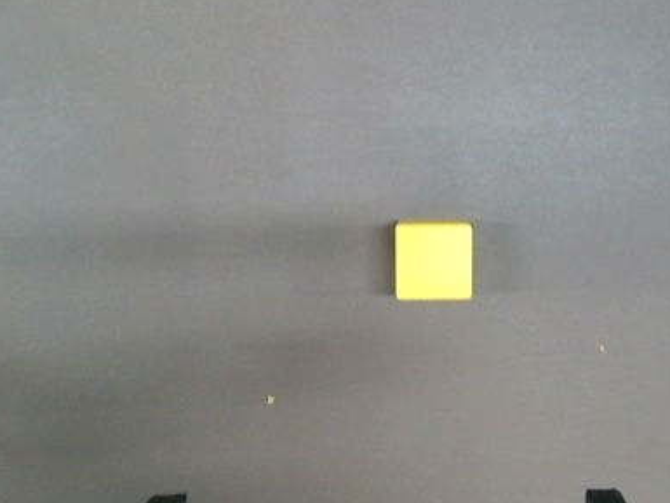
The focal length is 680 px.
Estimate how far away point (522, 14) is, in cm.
46.3
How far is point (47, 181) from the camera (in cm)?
47.1
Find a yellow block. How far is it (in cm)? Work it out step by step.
Position in the image: (434, 268)
Edge pixels: (434, 221), (434, 300)
Span in pixels = 300 - 221 = 79 px
Actual span ≈ 5.1 cm
Depth = focal length * actual span / span in pixels = 680 * 5.1 / 79 = 43.9 cm
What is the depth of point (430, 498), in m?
0.508
